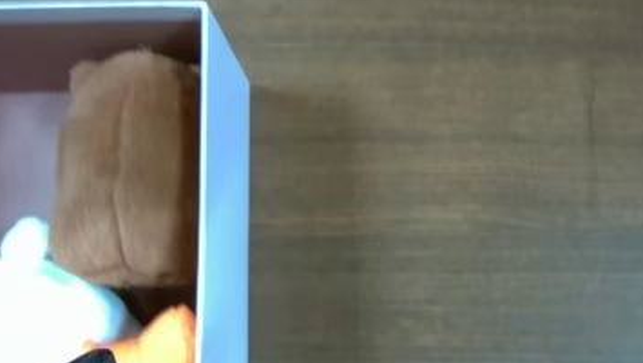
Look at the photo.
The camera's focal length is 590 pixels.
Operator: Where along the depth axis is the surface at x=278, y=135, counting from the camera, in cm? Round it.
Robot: About 33 cm
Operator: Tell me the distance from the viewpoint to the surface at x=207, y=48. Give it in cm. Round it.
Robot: About 25 cm
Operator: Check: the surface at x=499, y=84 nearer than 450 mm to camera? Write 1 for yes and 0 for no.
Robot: 1
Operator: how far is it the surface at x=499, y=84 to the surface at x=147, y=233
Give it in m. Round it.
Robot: About 0.20 m
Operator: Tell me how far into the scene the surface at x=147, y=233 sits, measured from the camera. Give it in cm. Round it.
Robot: About 26 cm
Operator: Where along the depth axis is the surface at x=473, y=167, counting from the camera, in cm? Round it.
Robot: About 32 cm
